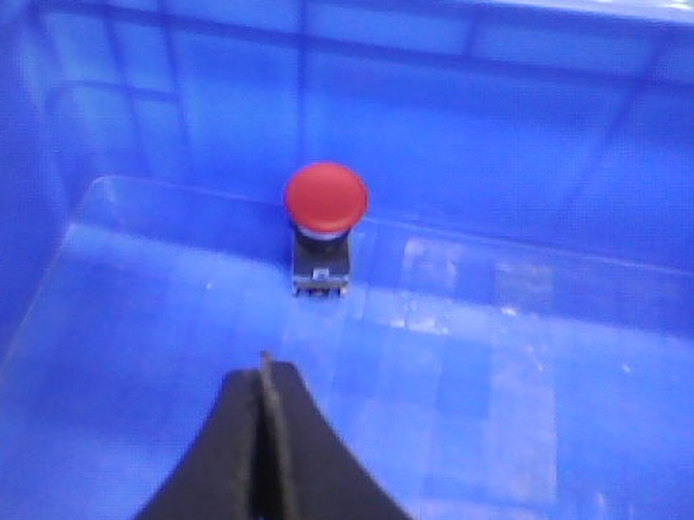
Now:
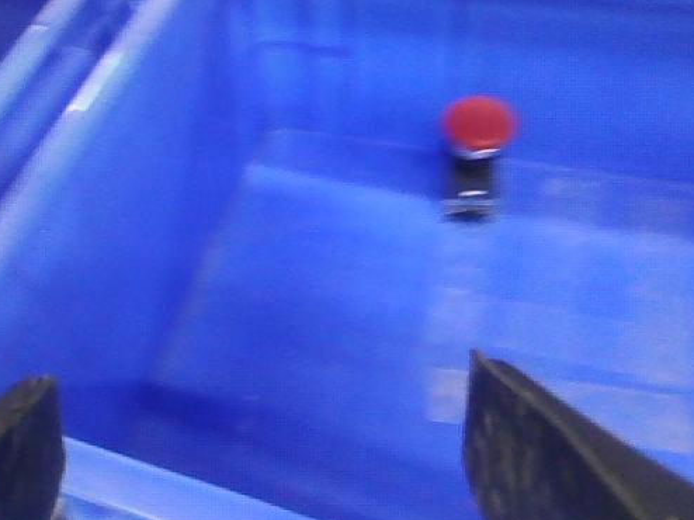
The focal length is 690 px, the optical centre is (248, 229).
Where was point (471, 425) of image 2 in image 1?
on the gripper
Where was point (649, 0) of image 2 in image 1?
[518, 64]
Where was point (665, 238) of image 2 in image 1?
[532, 317]
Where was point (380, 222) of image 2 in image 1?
[221, 298]
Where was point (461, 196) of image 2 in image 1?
[309, 273]
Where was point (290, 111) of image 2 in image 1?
[116, 157]
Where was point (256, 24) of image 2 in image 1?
[59, 60]
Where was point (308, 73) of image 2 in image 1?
[131, 118]
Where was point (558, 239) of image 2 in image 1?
[419, 319]
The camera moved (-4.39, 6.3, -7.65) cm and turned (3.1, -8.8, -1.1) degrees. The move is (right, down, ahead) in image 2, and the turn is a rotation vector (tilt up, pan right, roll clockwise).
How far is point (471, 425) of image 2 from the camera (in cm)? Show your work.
In image 1: it moves with the camera, so can't triangulate
Estimated depth ≈ 11.4 cm
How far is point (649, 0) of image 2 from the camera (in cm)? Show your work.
In image 1: (518, 64)
Lens distortion: small
Corrected for the turn = (518, 64) rotated by (-3.1, 8.8, 1.1) degrees = (648, 99)
Shift in y = 99 - 0 = 99 px
Pixels from centre = 99 - 229 = -130 px
Depth = (focal length * move down - pixels from centre * move ahead) / shift = (690 * 6.3 - (-130) * (-7.65)) / 99 = (4347 - 994.5) / 99 = 3352.5 / 99 = 33.9 cm
